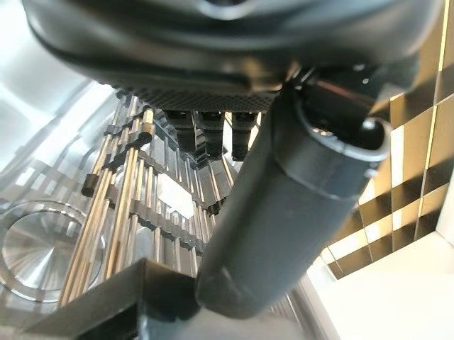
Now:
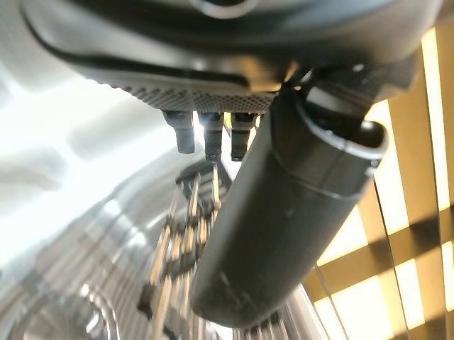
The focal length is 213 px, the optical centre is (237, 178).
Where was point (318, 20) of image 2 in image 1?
on the gripper
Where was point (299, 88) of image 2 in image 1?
on the gripper
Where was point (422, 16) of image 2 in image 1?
on the gripper
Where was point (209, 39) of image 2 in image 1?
on the gripper
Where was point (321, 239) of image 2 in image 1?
on the gripper
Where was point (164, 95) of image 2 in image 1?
on the gripper
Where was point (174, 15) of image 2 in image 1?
on the gripper
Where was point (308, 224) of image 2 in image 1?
on the gripper
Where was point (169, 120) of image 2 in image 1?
on the gripper
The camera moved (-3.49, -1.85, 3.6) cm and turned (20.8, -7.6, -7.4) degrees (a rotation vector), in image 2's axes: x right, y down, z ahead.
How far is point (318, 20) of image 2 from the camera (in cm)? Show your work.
Match in image 1: it moves with the camera, so can't triangulate
Estimated depth ≈ 4.0 cm
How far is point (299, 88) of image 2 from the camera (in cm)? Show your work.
Match in image 1: it moves with the camera, so can't triangulate
Estimated depth ≈ 5.3 cm
